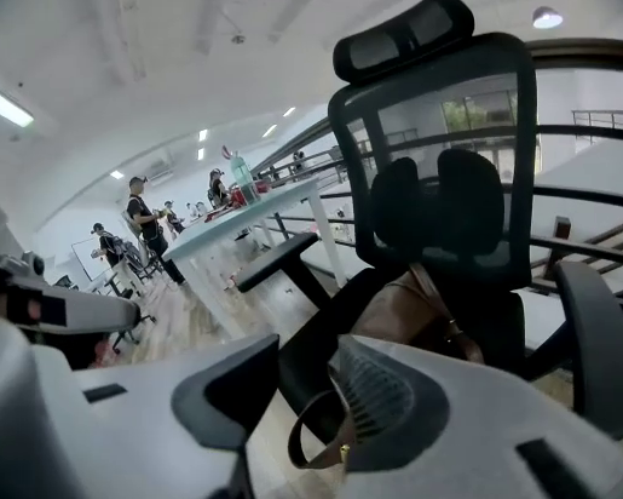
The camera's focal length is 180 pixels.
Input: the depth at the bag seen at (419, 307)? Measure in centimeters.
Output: The bag seen at (419, 307) sits about 28.9 cm away.
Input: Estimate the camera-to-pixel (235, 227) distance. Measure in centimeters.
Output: I'd say 70.5 cm.
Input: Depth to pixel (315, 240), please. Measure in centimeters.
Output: Around 46.1 cm.
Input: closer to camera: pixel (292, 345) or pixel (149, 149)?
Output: It looks like pixel (292, 345) is nearer.
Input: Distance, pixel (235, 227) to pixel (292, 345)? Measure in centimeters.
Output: It's about 51.2 cm.
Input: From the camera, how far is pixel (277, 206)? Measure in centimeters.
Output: It's about 79.2 cm away.
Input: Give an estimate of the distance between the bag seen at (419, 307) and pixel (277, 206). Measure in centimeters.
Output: Estimated: 67.6 cm.
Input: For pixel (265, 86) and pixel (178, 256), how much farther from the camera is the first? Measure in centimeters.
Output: Pixel (265, 86) is farther by 201.6 cm.
